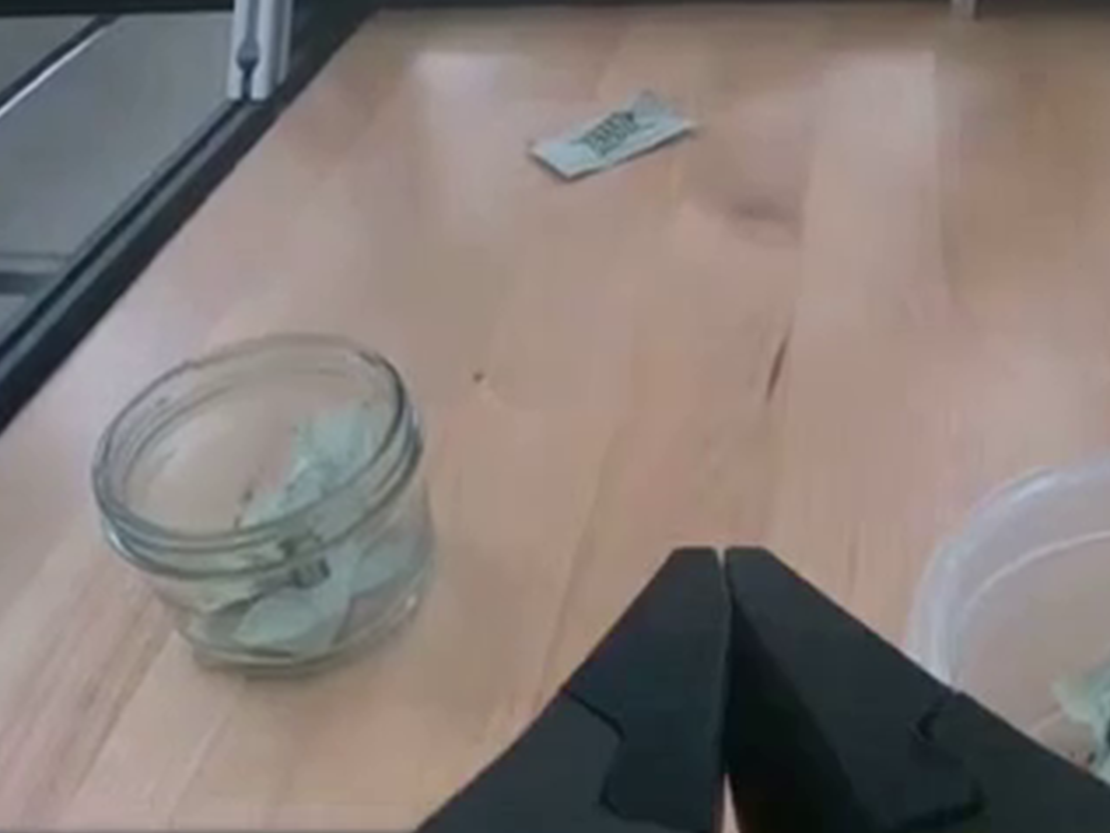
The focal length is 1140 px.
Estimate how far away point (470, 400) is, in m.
0.331
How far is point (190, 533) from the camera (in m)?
0.260
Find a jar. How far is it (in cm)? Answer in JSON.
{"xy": [257, 477], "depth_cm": 27.2}
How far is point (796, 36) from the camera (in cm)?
51.1
